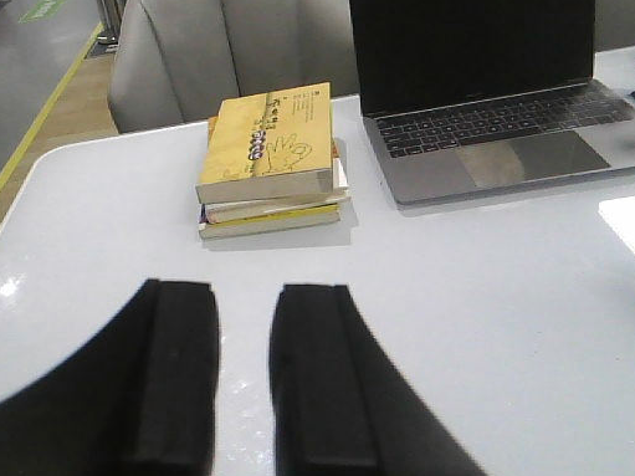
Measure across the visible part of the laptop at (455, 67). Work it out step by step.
True size ~ 29.5 cm
Opposite edges: (360, 85), (592, 42)
Apparent size = sqrt((592 - 360)**2 + (85 - 42)**2) = 236 px
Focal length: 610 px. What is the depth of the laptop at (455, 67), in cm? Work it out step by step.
Depth = focal length * true size / apparent size = 610 * 29.5 / 236 = 76.2 cm
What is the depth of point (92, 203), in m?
0.779
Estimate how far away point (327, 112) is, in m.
0.721
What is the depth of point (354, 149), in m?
0.771
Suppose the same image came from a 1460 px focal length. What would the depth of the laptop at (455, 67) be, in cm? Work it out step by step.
Depth = focal length * true size / apparent size = 1460 * 29.5 / 236 = 182.5 cm
